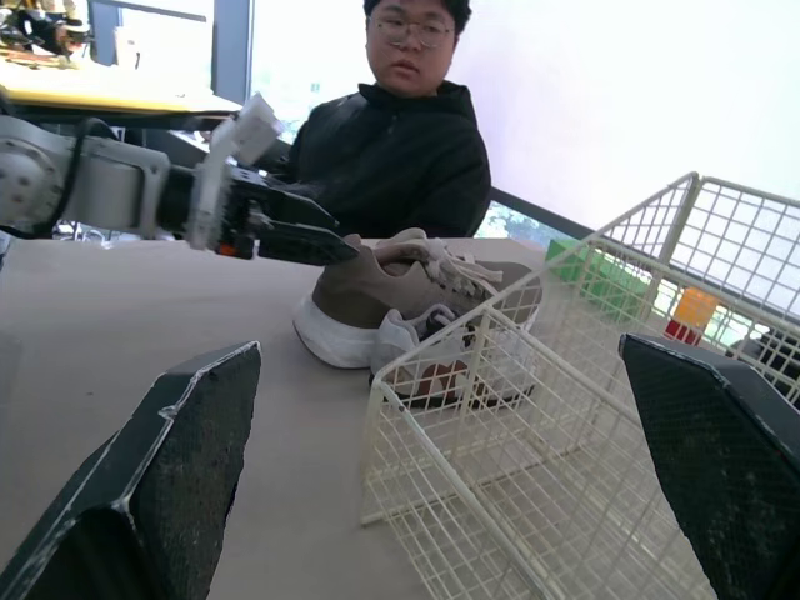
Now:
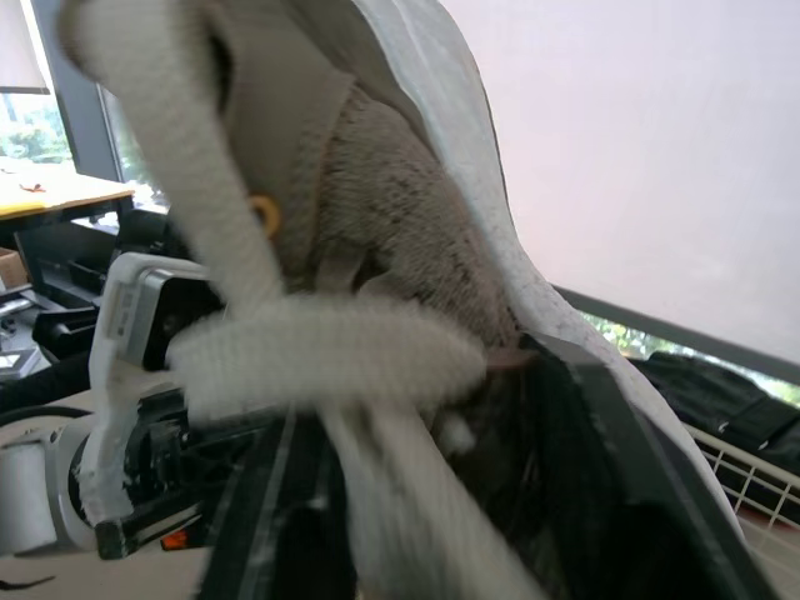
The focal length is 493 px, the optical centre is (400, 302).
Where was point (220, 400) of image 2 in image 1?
moved
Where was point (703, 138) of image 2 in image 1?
out of view
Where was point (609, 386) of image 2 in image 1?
on the gripper
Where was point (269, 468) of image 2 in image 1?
on the gripper
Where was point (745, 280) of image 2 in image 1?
out of view
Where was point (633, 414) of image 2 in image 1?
on the gripper
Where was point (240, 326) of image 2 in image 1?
moved
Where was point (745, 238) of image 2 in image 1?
out of view
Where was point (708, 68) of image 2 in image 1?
out of view
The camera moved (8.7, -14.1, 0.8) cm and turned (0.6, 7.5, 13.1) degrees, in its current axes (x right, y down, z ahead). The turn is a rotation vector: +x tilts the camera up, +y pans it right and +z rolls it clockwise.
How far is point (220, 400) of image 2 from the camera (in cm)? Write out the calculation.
Same point in image 1: it moved, so can't triangulate
Estimated depth: about 6.8 cm
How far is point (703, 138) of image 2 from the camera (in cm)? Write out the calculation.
Same point in image 1: out of view, so can't triangulate
Estimated depth: about 54.8 cm
